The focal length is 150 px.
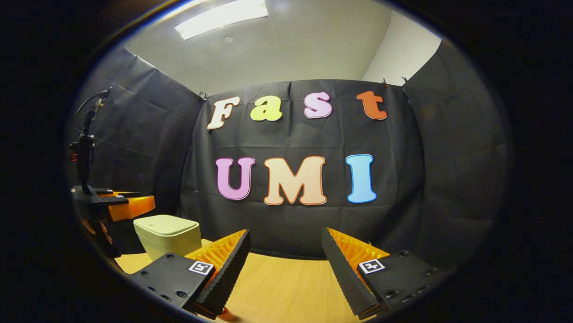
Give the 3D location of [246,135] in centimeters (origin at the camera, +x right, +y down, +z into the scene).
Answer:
(-27.1, -21.0, 100.9)

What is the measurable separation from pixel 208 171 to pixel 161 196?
0.46 metres

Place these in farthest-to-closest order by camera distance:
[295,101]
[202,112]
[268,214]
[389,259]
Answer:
[202,112]
[295,101]
[268,214]
[389,259]

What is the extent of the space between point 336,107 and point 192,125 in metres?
1.21

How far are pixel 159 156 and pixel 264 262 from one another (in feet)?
3.57

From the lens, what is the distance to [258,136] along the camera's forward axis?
98.4cm

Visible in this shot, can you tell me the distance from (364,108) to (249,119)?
80.6cm

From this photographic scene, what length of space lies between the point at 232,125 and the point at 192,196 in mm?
697

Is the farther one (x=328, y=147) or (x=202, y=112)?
(x=202, y=112)

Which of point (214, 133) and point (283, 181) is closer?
point (283, 181)

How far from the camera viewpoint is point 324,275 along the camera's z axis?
47.1cm

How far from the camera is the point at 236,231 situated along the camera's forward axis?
2.744ft

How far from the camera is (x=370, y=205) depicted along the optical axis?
2.285 feet

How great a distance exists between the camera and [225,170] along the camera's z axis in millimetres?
964

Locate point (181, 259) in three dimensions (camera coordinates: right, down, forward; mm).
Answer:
(-67, 68, 57)

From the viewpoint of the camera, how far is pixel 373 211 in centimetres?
68.2

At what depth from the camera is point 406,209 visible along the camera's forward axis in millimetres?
638

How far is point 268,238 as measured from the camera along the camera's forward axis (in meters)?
0.79

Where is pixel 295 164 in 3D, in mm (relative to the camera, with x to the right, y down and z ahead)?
(50, 16, 865)

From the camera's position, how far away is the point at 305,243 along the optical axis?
0.74 metres

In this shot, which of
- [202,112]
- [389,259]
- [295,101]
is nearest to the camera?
[389,259]

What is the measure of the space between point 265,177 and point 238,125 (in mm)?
493

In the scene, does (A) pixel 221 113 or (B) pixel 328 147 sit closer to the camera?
(B) pixel 328 147
